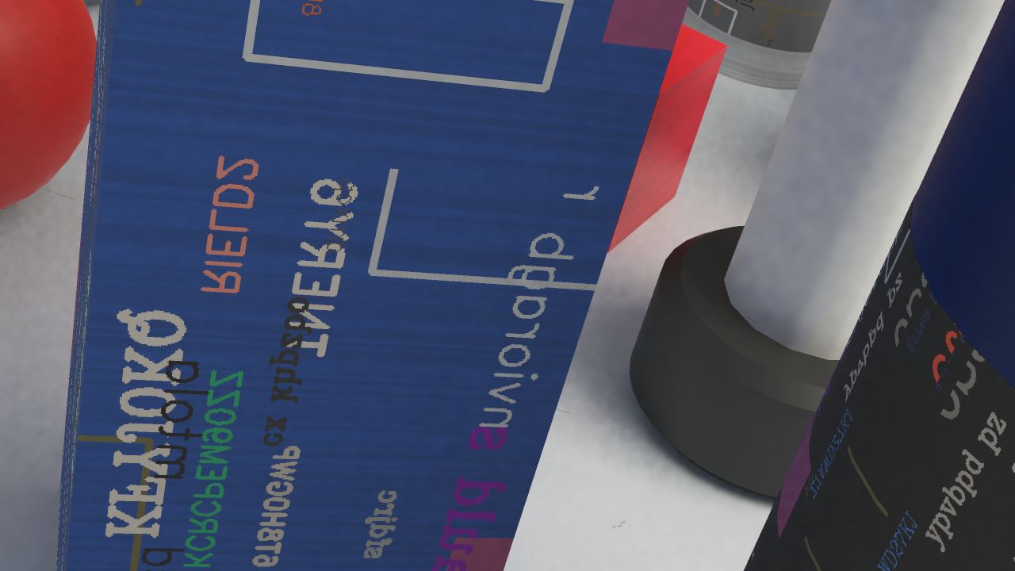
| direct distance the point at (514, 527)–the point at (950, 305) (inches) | 4 |
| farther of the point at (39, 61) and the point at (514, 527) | point at (39, 61) |
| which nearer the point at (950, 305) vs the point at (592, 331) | point at (950, 305) |
